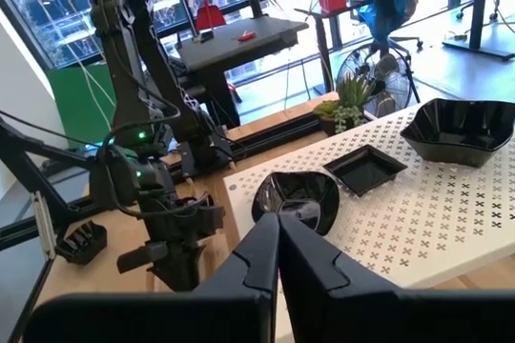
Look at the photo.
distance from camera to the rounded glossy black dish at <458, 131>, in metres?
0.341 m

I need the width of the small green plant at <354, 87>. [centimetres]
7.1 cm

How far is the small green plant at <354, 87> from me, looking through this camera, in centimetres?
64.9 cm

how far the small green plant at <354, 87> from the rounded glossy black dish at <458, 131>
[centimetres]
33.7 cm

